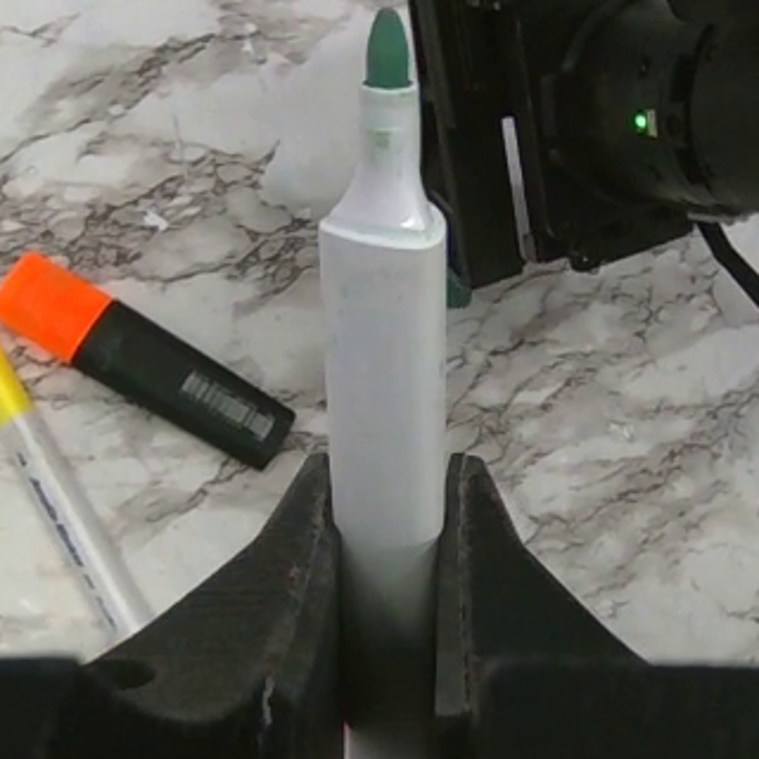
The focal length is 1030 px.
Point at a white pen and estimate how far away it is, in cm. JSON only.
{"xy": [383, 326], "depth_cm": 10.0}
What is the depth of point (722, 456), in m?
0.412
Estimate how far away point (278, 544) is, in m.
0.106
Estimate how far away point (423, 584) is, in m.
0.095
